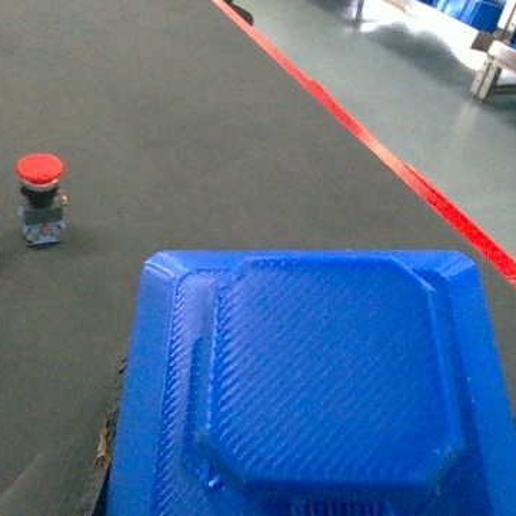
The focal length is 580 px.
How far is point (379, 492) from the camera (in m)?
0.060
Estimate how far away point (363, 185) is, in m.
0.717
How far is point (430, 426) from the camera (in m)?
0.064
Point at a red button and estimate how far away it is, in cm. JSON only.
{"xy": [36, 169], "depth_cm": 47.9}
